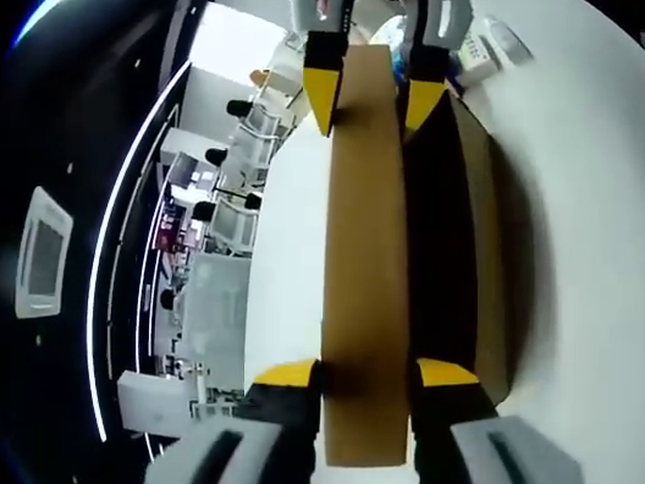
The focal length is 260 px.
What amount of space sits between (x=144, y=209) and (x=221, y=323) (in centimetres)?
509.3

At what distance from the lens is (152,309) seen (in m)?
4.37

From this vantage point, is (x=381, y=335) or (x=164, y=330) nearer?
(x=381, y=335)

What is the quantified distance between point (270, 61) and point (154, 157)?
10.189ft

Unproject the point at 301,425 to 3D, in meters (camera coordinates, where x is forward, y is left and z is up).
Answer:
(0.063, 0.009, -0.055)

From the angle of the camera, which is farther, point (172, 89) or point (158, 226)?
point (172, 89)

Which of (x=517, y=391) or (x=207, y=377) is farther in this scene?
(x=207, y=377)

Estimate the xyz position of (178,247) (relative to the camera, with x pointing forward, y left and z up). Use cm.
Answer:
(295.5, 186.3, -5.8)

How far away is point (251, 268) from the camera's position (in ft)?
3.20

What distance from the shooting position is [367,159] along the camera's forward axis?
0.450 ft

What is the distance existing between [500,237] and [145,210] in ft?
19.58

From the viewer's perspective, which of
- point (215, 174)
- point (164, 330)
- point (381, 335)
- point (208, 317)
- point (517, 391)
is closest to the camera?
point (381, 335)

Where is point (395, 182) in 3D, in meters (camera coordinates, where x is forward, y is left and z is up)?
(0.130, -0.038, 0.032)

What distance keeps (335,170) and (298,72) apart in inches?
193.11

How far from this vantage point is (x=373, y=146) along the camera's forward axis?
0.14 metres

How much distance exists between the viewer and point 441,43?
0.334 feet

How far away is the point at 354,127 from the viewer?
0.477 ft

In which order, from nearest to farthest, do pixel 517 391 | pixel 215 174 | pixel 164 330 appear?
1. pixel 517 391
2. pixel 215 174
3. pixel 164 330

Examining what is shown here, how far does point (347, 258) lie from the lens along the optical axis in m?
0.13

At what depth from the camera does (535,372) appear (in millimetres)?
147

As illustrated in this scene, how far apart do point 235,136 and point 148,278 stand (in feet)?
12.15

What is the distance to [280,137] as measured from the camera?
3270 millimetres

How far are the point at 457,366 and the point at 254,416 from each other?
0.08 m
